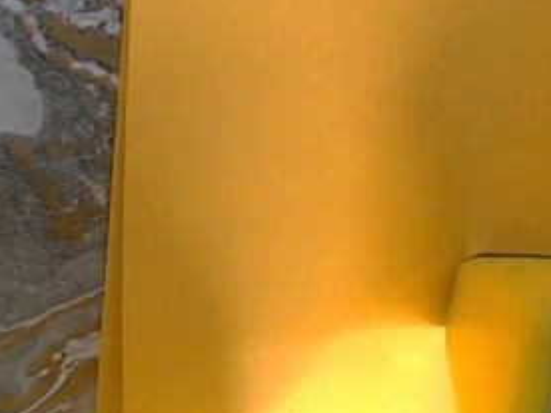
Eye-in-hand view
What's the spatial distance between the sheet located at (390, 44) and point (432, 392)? Around 2.3 inches.
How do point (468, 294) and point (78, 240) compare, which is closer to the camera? Point (78, 240).
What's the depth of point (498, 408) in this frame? Around 3.8 inches.
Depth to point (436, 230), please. Around 4.5 inches.
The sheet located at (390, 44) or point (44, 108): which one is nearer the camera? Point (44, 108).
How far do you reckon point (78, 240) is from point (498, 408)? Around 2.1 inches.
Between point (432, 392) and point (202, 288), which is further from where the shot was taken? Point (432, 392).
